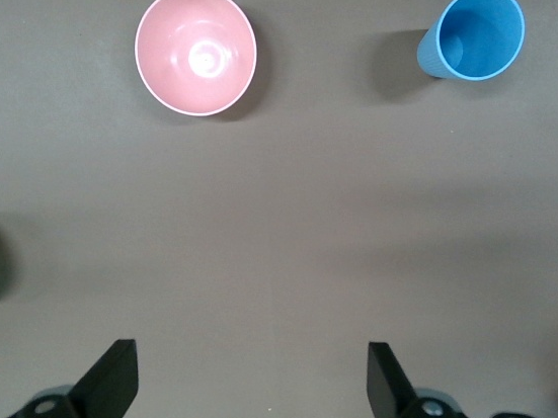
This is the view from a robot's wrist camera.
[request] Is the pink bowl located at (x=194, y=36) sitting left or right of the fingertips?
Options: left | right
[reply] left
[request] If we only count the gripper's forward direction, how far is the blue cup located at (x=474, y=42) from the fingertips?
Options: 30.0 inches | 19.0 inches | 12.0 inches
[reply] 12.0 inches
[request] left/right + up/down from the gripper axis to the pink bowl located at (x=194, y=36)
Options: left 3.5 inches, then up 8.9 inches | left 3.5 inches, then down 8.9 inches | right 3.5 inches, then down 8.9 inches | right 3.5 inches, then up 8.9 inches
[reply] left 3.5 inches, then up 8.9 inches
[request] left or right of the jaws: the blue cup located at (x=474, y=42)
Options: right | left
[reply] right
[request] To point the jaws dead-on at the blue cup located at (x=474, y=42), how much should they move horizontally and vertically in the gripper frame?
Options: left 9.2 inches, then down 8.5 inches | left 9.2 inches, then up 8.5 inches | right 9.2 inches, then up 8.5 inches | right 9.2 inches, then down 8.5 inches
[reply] right 9.2 inches, then up 8.5 inches
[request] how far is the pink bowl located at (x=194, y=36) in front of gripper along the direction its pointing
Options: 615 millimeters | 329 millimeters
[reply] 329 millimeters
